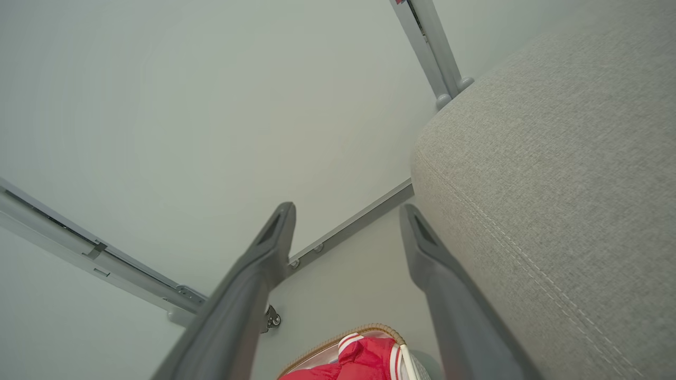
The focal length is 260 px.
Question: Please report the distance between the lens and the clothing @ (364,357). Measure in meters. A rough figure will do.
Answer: About 0.41 m

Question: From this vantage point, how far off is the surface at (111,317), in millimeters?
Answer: About 588 mm

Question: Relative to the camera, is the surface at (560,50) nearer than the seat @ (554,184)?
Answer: No

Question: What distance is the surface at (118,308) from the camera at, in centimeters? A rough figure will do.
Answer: About 61 cm

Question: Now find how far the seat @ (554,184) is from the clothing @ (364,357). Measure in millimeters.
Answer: About 364 mm

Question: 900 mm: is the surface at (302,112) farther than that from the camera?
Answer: No

